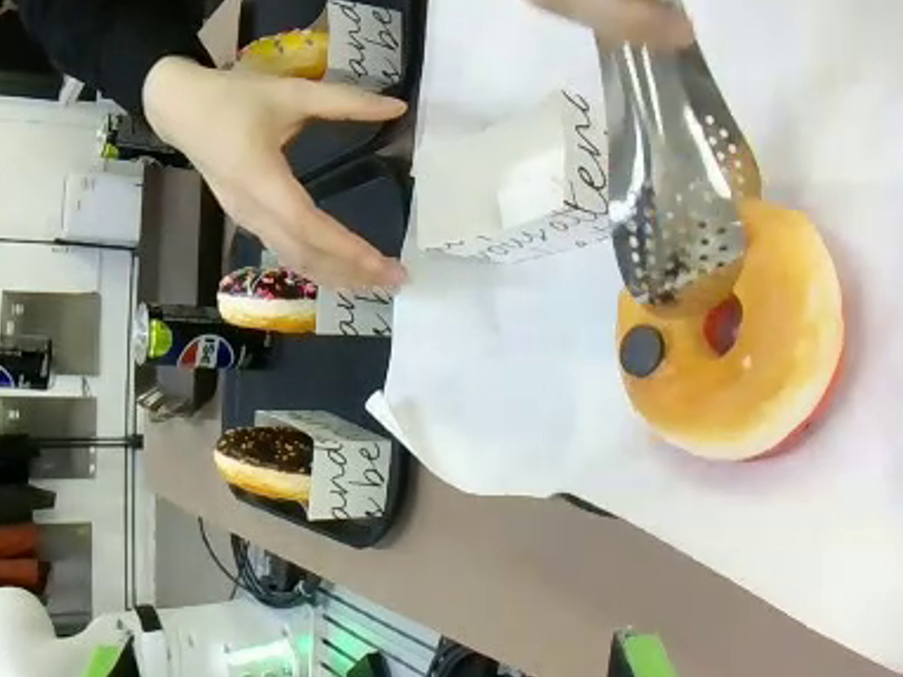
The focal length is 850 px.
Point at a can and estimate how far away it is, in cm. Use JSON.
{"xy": [194, 338], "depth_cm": 70.4}
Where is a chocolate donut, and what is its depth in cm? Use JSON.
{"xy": [262, 458], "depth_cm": 56.9}
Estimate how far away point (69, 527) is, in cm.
365.2
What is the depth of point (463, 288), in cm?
42.3
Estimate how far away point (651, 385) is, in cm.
29.9
